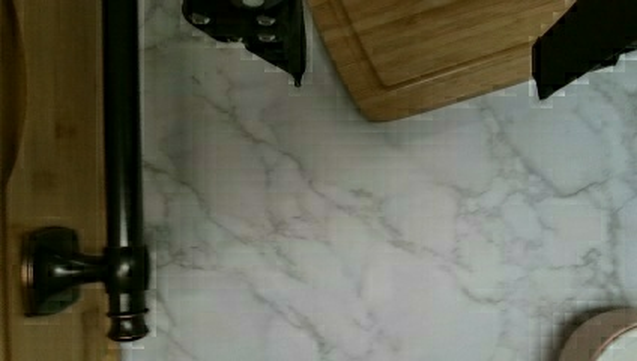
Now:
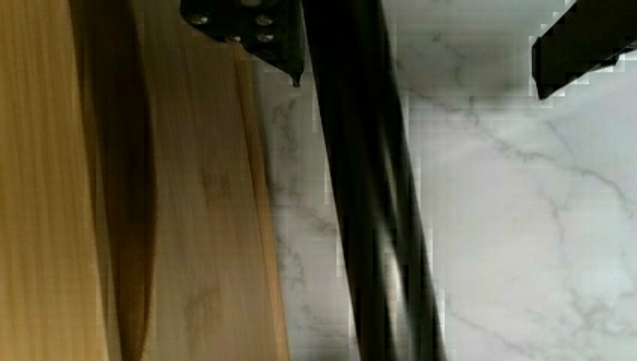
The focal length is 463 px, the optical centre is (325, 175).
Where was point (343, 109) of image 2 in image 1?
[115, 103]
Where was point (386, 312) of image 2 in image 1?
[120, 186]
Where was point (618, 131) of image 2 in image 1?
[303, 134]
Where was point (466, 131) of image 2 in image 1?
[229, 124]
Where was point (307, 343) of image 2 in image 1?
hidden
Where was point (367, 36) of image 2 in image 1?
[130, 75]
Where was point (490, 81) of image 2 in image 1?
[245, 99]
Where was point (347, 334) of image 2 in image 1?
[153, 226]
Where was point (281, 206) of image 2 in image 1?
hidden
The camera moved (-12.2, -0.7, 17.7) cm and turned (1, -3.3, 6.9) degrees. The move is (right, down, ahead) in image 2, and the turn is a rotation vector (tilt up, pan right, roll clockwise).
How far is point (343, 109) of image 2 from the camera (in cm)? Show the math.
Match in image 1: (115, 103)
Lens distortion: small
Corrected for the turn = (115, 103) rotated by (-1, 3.3, -6.9) degrees = (140, 136)
Disparity in x = 140 - 343 = -203 px
Pixels from centre = 140 - 325 = -185 px
Depth = (focal length * move right - pixels from centre * move ahead) / disparity = (463 * (-12.2) - (-185) * 17.7) / (-203) = (-5648.6 - (-3274.5)) / (-203) = -2374.1 / (-203) = 11.7 cm
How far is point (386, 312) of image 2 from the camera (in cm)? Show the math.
Match in image 1: (120, 186)
Lens distortion: small
Corrected for the turn = (120, 186) rotated by (-1, 3.3, -6.9) degrees = (154, 216)
Disparity in x = 154 - 386 = -232 px
Pixels from centre = 154 - 325 = -171 px
Depth = (focal length * move right - pixels from centre * move ahead) / disparity = (463 * (-12.2) - (-171) * 17.7) / (-232) = (-5648.6 - (-3026.7)) / (-232) = -2621.9 / (-232) = 11.3 cm
